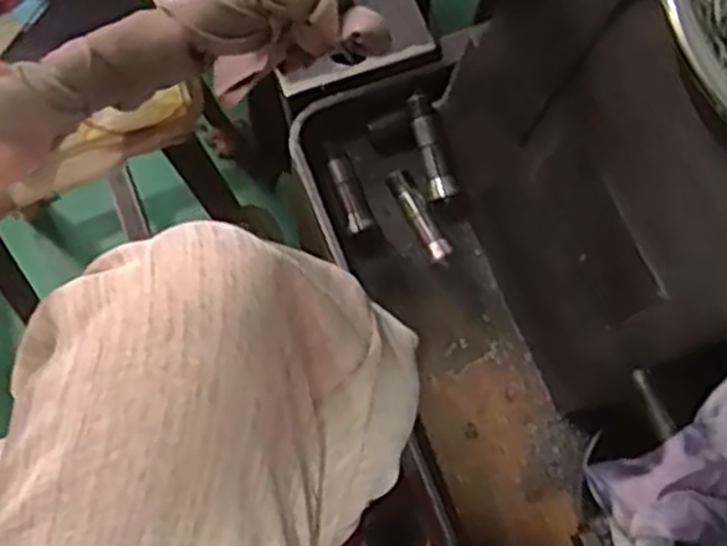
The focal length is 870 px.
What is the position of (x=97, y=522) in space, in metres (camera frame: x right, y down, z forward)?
(-0.101, 0.095, 0.327)

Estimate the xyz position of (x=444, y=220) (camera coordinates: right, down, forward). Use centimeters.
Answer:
(5.7, -3.7, 61.0)

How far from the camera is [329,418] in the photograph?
413 millimetres

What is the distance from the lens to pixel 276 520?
13.77 inches

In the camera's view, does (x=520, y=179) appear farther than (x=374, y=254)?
No

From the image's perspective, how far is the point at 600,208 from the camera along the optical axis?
1.470ft

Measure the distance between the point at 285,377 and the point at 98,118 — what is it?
33.6 centimetres

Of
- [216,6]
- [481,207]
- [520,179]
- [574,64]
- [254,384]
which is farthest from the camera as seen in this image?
[481,207]

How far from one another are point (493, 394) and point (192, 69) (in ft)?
0.978

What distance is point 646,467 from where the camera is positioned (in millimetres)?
363

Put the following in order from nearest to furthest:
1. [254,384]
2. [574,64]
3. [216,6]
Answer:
[254,384], [216,6], [574,64]

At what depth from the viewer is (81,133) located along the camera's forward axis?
615mm

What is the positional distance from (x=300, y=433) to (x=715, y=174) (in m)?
0.203

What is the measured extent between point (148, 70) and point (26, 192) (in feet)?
0.854

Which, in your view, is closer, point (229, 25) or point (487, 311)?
point (229, 25)

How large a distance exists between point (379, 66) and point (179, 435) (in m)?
0.359

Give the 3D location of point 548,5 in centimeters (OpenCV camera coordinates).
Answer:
(9.0, -13.0, 42.5)

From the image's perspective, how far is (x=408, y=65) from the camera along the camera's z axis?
61.5cm

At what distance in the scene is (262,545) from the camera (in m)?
0.344

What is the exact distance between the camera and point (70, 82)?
1.291 feet

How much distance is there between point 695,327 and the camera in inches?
15.96

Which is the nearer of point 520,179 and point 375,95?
point 520,179

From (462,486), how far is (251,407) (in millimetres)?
265
